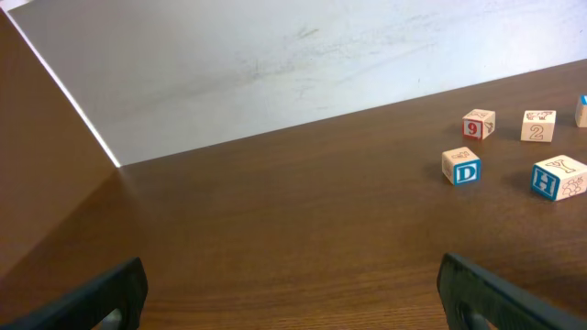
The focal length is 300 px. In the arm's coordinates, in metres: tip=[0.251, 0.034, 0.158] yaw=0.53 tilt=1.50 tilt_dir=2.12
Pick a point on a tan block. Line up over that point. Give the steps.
Tan block: pixel (538, 118)
Spot straight below the gripper: below the picture
Error right in the picture: about 0.274 m
Error up in the picture: about 0.279 m
Picture right, in the arm's axes = (cos(yaw), sin(yaw)) = (cos(0.53), sin(0.53)) = (0.863, 0.506)
Picture up, in the arm's axes = (-sin(yaw), cos(yaw)) = (-0.506, 0.863)
Move = error right * picture right + error up * picture up = 0.274 * (0.863, 0.506) + 0.279 * (-0.506, 0.863) = (0.095, 0.379) m
New position = tip + move = (0.251, 0.034) + (0.095, 0.379) = (0.346, 0.413) m
Length of the move = sqrt(0.095^2 + 0.379^2) = 0.391 m
Lined up already (within 0.02 m)? 0.391 >= 0.02, so no
